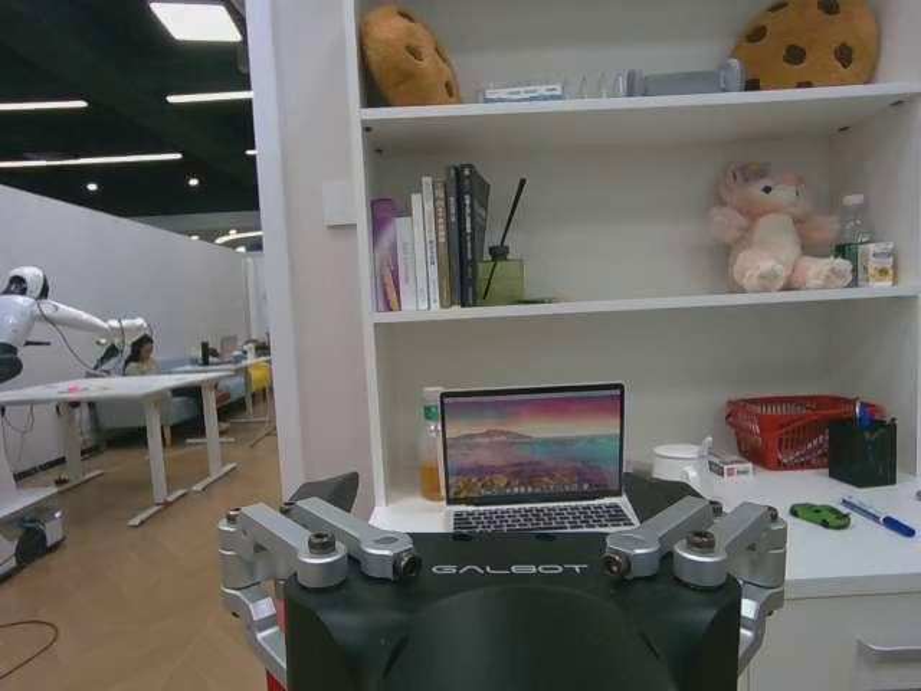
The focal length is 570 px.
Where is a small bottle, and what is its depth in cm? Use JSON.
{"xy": [429, 438], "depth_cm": 102.4}
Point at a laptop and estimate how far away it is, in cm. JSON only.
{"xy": [533, 457], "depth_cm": 94.3}
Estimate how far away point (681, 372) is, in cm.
124.2
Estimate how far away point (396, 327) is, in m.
1.229
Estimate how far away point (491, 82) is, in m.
1.185
